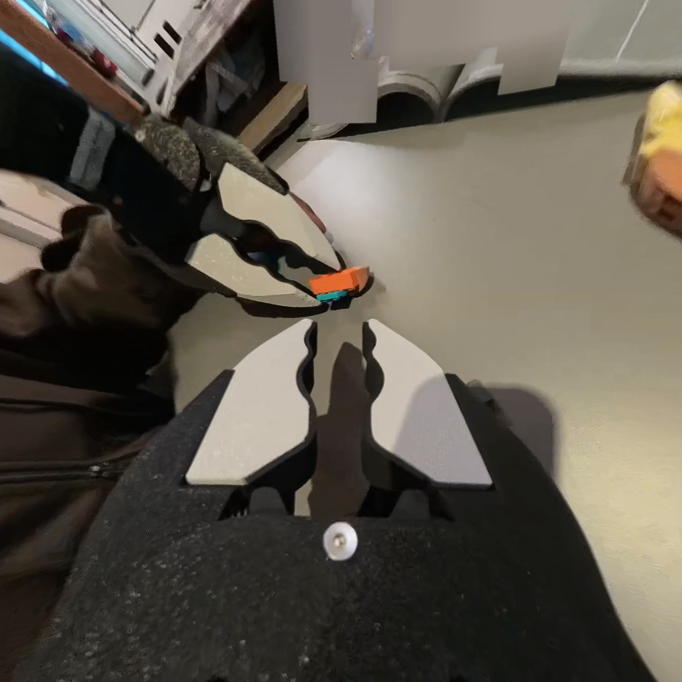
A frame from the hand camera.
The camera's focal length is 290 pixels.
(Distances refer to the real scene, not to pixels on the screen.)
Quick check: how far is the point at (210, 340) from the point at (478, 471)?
Approx. 10.8 in.
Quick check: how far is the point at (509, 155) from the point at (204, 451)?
Approx. 8.2 in.
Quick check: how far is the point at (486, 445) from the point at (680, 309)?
Approx. 4.1 in.
